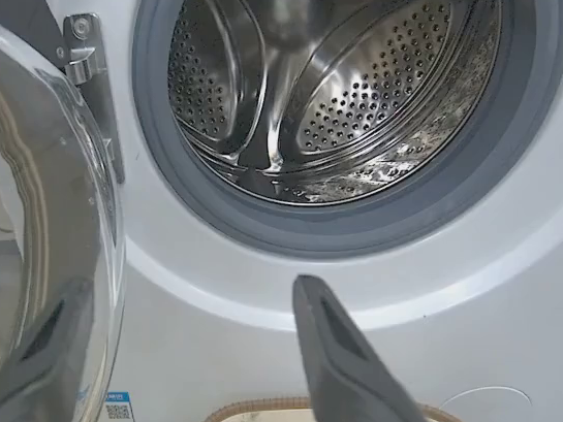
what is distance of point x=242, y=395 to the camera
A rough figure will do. 571 mm
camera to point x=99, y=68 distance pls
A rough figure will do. 395 mm
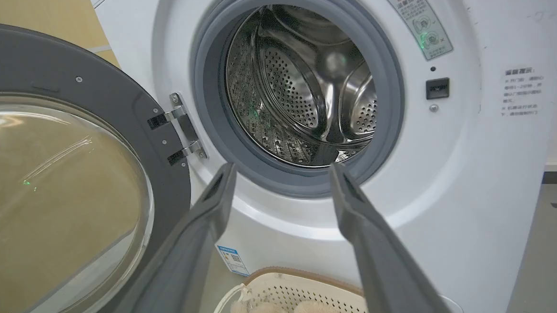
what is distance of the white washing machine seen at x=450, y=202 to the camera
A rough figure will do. 295 mm
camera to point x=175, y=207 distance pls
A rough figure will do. 450 mm
